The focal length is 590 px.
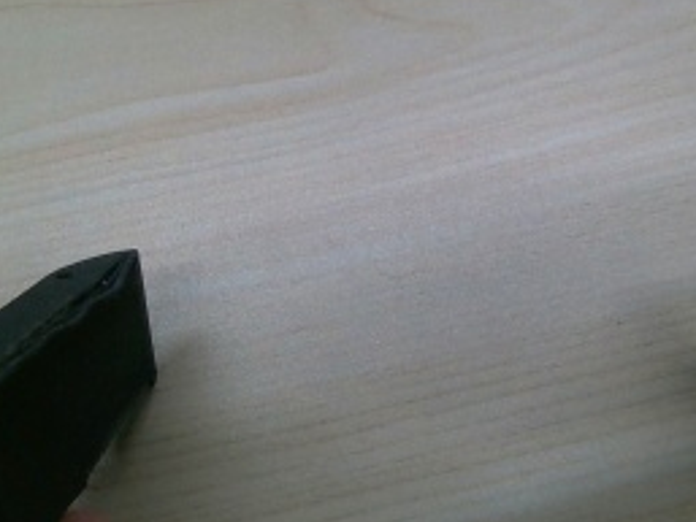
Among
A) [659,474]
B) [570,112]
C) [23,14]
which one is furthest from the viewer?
[23,14]

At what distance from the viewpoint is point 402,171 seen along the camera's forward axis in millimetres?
115

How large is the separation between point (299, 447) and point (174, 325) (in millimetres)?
31

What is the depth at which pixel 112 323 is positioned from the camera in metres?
0.077

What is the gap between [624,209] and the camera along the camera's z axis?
108mm

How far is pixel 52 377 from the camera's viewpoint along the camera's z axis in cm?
6.7

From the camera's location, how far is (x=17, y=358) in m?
0.062

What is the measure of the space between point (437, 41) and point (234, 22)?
0.151 ft

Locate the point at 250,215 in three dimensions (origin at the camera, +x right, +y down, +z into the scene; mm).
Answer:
(-18, -9, 113)

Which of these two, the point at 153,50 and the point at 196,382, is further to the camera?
the point at 153,50

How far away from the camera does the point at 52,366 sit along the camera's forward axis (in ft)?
0.218

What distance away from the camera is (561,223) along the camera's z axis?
10.8 centimetres

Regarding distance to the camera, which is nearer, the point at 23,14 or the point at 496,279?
the point at 496,279

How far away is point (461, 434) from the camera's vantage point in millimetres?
94

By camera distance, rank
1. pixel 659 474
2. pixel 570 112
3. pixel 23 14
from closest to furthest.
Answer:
pixel 659 474 < pixel 570 112 < pixel 23 14

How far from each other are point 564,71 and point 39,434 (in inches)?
4.51

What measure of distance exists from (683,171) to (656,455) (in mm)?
55

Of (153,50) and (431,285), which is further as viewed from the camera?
(153,50)

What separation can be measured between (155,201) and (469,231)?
0.197ft

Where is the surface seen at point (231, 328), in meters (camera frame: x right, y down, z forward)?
(-0.020, 0.012, 0.104)

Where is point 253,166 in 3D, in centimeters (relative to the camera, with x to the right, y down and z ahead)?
(-1.9, -1.9, 11.7)

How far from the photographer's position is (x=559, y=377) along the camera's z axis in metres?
0.096
